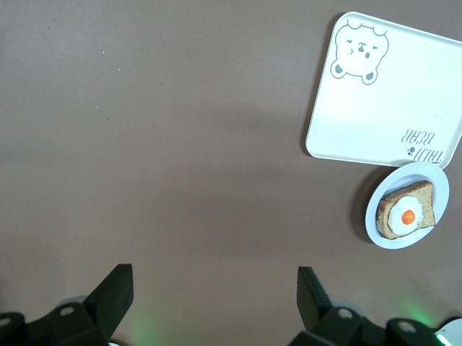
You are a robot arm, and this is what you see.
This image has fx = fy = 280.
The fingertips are 371 mm off the table.
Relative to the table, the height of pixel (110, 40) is 0 mm.
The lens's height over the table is 504 mm.
